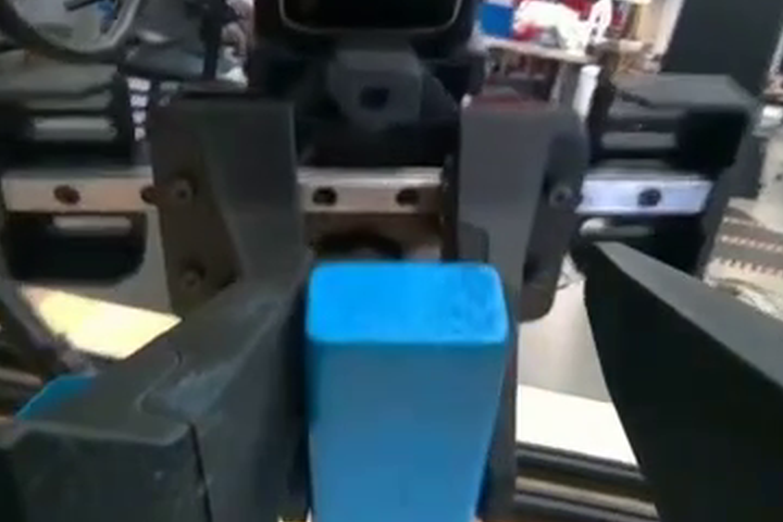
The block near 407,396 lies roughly 0.025 m from the fingertips.
